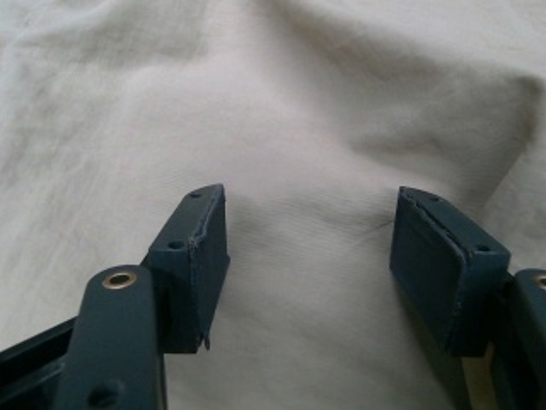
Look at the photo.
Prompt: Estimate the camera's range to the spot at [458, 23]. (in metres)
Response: 0.157

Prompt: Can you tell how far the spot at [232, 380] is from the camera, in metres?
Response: 0.108

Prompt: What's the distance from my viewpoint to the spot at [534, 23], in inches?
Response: 6.2

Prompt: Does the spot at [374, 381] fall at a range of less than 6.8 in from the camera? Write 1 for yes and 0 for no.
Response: 1

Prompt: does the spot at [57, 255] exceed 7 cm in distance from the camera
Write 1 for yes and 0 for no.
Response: 1

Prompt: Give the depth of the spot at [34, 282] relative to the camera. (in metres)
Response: 0.134

